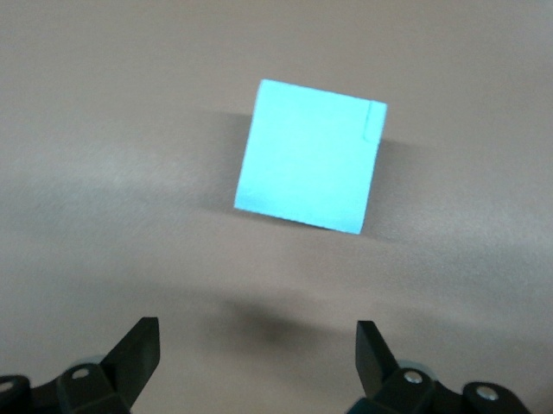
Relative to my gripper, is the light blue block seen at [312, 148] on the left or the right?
With the gripper as reference, the light blue block seen at [312, 148] sits to the right.
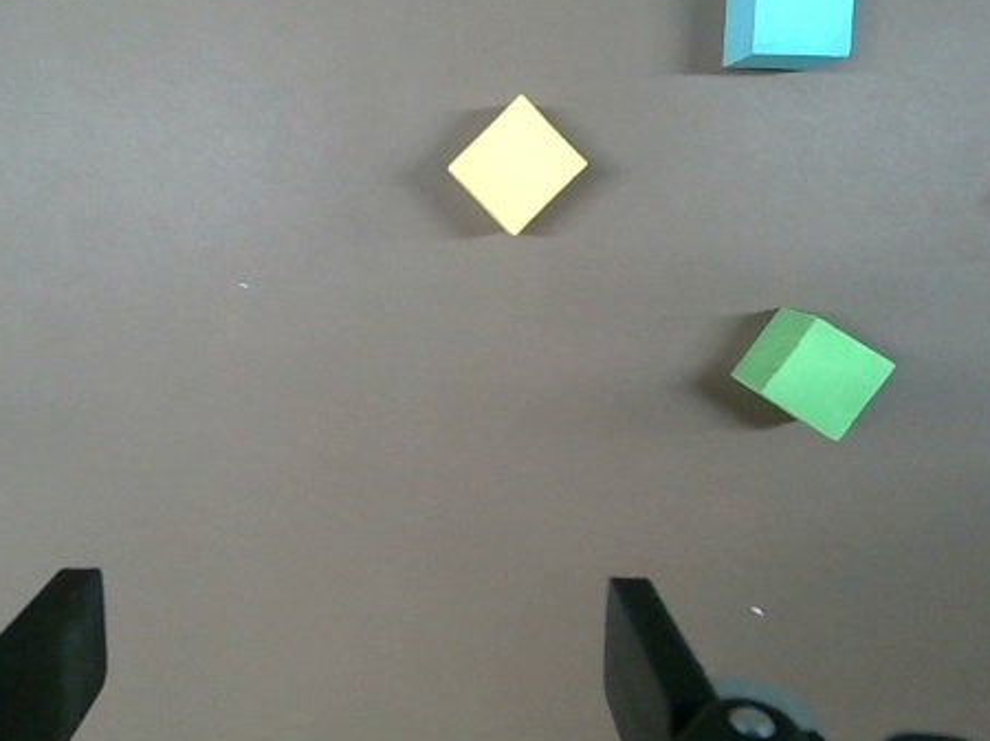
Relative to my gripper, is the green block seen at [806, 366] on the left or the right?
With the gripper as reference, the green block seen at [806, 366] sits to the right.
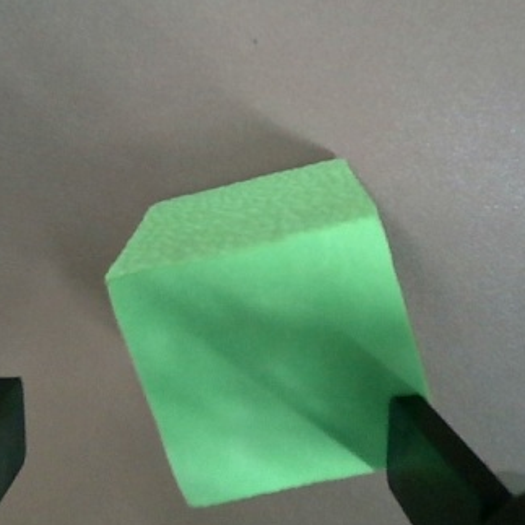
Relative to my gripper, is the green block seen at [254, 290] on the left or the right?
With the gripper as reference, the green block seen at [254, 290] sits to the right.
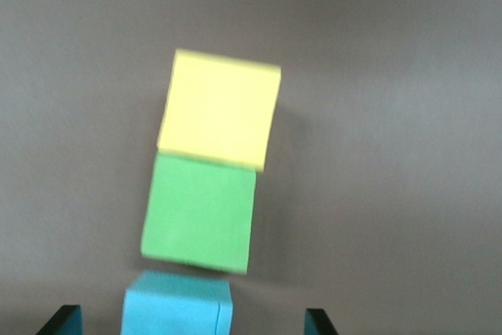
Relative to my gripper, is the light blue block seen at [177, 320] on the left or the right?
With the gripper as reference, the light blue block seen at [177, 320] sits to the left.
